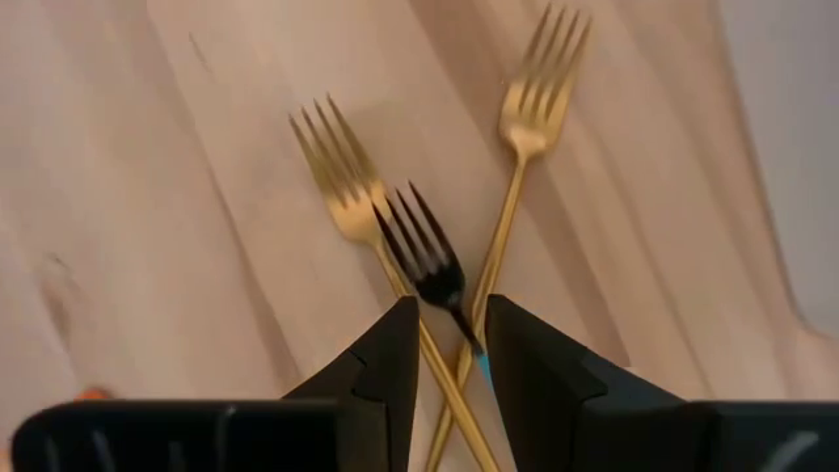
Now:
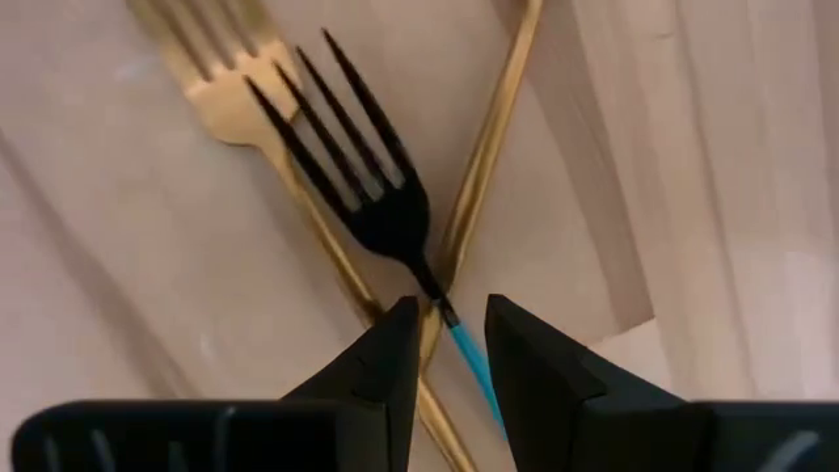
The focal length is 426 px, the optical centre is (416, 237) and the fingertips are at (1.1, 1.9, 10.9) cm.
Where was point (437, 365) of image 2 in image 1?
[470, 388]
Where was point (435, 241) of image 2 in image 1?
[468, 300]
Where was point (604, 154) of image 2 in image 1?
[576, 248]
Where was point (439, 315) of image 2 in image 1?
[471, 349]
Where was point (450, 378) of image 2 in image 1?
[480, 398]
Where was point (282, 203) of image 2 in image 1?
[379, 276]
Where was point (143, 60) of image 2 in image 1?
[314, 196]
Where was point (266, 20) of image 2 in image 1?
[375, 174]
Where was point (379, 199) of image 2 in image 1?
[435, 273]
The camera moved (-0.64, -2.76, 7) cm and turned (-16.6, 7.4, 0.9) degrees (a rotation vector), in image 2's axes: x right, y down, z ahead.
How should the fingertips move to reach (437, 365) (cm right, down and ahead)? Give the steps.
Match in image 1: (470, 388)
Lens distortion: small
Corrected for the turn = (470, 388) rotated by (16.6, -7.4, -0.9) degrees = (414, 258)
Parallax in y = 258 - 365 = -107 px
Pixels from centre = 258 - 237 = 21 px
Depth = (focal length * move down - pixels from centre * move ahead) / parallax = (426 * (-2.76) - 21 * 7) / (-107) = (-1175.76 - 147) / (-107) = -1322.76 / (-107) = 12.4 cm
Right of the camera = (x - centre x) * depth / focal length = (437 - 416) * 12.4 / 426 = 0.6 cm
Down from the camera = (y - centre y) * depth / focal length = (365 - 237) * 12.4 / 426 = 3.7 cm
From the fingertips = (right, down, depth) - fingertips = (0.6, 3.7, 12.4) - (1.1, 1.9, 10.9) = (-0.5, 1.8, 1.5) cm
Would the fingertips close on that exact spot? no
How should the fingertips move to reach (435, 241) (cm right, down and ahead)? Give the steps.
Match in image 1: (468, 300)
Lens distortion: small
Corrected for the turn = (468, 300) rotated by (16.6, -7.4, -0.9) degrees = (412, 175)
Parallax in y = 175 - 241 = -66 px
Pixels from centre = 175 - 237 = -62 px
Depth = (focal length * move down - pixels from centre * move ahead) / parallax = (426 * (-2.76) - (-62) * 7) / (-66) = (-1175.76 - (-434)) / (-66) = -741.76 / (-66) = 11.2 cm
Right of the camera = (x - centre x) * depth / focal length = (435 - 416) * 11.2 / 426 = 0.5 cm
Down from the camera = (y - centre y) * depth / focal length = (241 - 237) * 11.2 / 426 = 0.1 cm
From the fingertips = (right, down, depth) - fingertips = (0.5, 0.1, 11.2) - (1.1, 1.9, 10.9) = (-0.6, -1.8, 0.3) cm
Would the fingertips close on that exact spot? maybe
